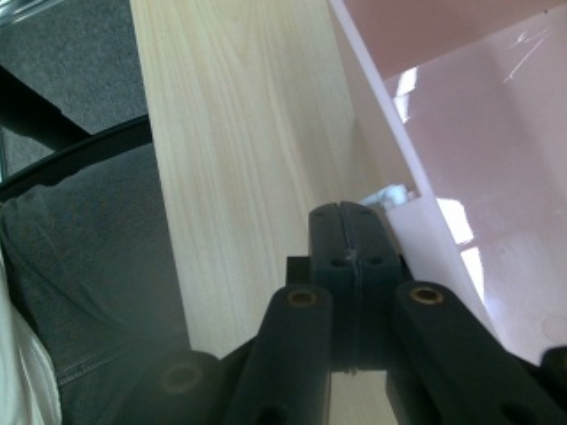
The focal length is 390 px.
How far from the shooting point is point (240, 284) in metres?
0.226

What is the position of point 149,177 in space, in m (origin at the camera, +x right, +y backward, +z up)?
(-0.114, -0.336, 0.030)

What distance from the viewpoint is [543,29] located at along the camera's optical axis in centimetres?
19.8

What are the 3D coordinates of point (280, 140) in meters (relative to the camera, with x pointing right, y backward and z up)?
(-0.001, -0.231, 0.043)

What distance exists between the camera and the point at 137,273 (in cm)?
32.7

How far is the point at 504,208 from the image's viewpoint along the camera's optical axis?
0.191 meters

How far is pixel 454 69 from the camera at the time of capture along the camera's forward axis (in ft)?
0.679

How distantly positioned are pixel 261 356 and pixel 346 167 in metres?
0.171

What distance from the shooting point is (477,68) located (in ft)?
0.668

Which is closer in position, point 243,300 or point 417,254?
point 417,254

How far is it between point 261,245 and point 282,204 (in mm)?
27

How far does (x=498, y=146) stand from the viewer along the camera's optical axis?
196mm

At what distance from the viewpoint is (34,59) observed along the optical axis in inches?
45.27

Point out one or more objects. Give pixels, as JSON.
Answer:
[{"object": "white latch", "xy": [390, 193]}, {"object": "box wall", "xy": [426, 220]}]

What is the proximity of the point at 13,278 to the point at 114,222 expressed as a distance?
0.093m

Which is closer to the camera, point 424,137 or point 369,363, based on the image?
point 369,363

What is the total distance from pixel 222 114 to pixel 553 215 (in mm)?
194

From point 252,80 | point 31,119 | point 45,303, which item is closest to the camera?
point 252,80
